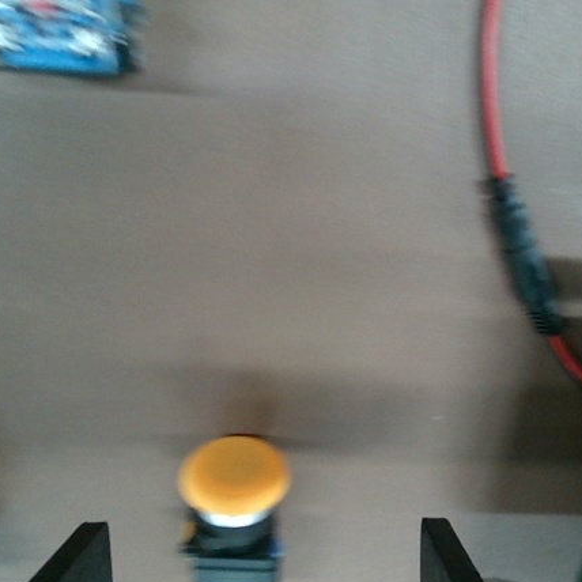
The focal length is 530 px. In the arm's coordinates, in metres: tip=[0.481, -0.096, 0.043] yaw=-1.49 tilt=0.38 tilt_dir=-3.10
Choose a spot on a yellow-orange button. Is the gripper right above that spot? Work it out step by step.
Yellow-orange button: at (233, 524)
Where the gripper would land: (278, 427)
Offset right in the picture: about -0.016 m
Offset up in the picture: about -0.022 m
Picture right, in the arm's axes = (cos(yaw), sin(yaw)) = (cos(-1.49), sin(-1.49)) = (0.081, -0.997)
Picture up, in the arm's axes = (-sin(yaw), cos(yaw)) = (0.997, 0.081)
Move = offset right * picture right + offset up * picture up = -0.016 * (0.081, -0.997) + (-0.022) * (0.997, 0.081) = (-0.023, 0.014) m
New position = tip + move = (0.481, -0.096) + (-0.023, 0.014) = (0.458, -0.082) m
Length of the move = sqrt((-0.023)^2 + 0.014^2) = 0.027 m
Lined up (within 0.02 m)? 0.027 >= 0.02, so no
